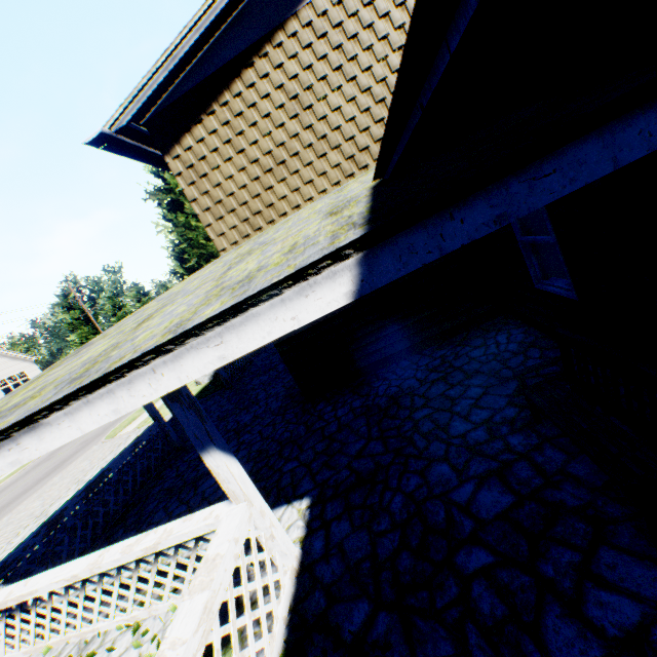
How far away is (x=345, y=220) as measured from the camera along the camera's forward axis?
9.21 ft

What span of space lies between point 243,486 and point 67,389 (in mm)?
1891

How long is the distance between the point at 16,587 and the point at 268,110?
27.9 ft

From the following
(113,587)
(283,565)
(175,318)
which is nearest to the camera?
(175,318)

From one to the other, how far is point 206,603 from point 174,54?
8.01 m

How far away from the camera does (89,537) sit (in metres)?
6.55

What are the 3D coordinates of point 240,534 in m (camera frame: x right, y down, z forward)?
(-0.86, 2.01, 3.20)

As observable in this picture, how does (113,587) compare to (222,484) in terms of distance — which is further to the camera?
(113,587)

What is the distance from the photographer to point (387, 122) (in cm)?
199

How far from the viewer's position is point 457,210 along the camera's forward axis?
2021mm

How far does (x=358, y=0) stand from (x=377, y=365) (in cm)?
702

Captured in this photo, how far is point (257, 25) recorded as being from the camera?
6.10m

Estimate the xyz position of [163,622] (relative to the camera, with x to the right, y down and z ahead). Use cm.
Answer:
(-200, 358, 400)

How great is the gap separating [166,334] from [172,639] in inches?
87.1

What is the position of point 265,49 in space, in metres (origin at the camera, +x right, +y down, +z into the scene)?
(-1.19, -5.25, 6.19)

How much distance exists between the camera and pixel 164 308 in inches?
163

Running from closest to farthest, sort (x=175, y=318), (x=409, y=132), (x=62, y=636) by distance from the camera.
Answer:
(x=409, y=132) < (x=175, y=318) < (x=62, y=636)

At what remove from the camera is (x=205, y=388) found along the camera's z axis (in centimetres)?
1630

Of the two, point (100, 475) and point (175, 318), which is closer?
point (175, 318)

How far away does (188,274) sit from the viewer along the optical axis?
1930 cm

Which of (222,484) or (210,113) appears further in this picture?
(210,113)

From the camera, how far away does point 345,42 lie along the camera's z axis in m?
6.05

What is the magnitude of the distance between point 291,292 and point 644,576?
124 inches
